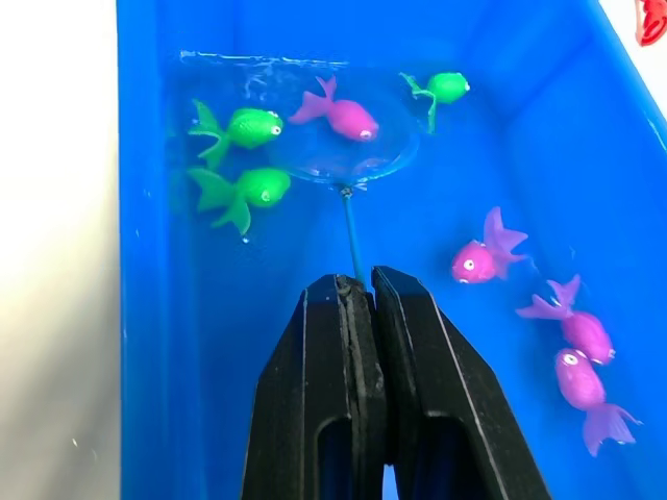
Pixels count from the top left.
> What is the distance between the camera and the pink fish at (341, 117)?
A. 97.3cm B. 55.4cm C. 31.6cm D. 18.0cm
D
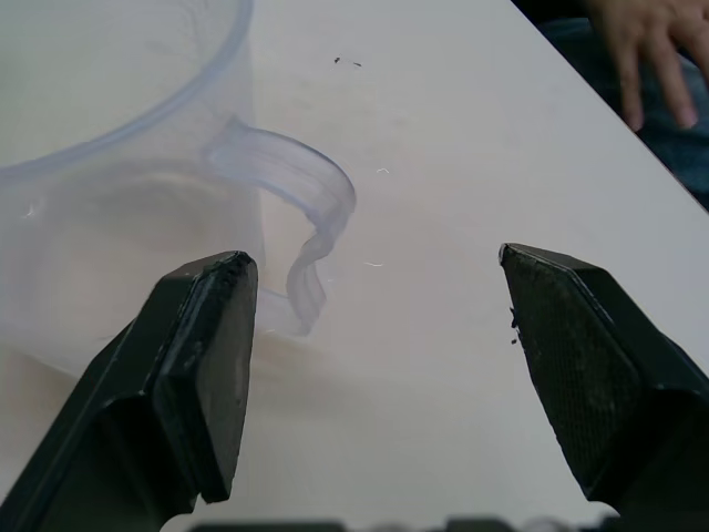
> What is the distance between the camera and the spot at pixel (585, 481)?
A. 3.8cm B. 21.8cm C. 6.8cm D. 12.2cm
C
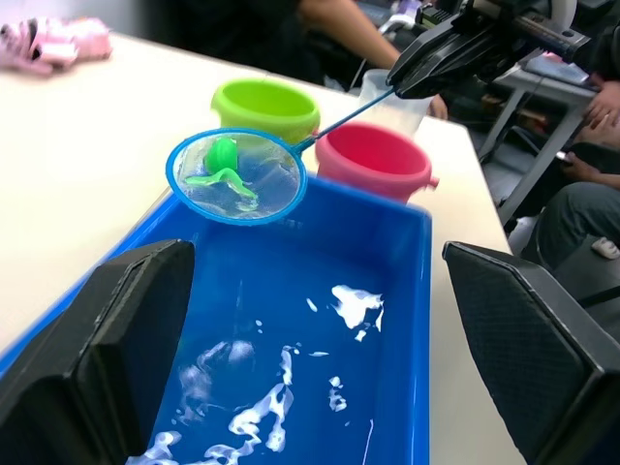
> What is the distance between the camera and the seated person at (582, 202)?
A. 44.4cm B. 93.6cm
B
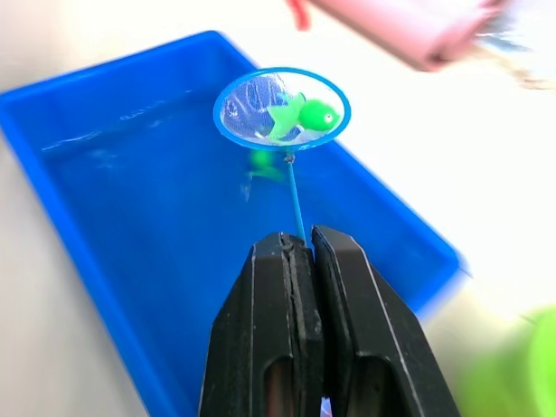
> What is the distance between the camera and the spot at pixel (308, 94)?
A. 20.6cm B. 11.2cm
A
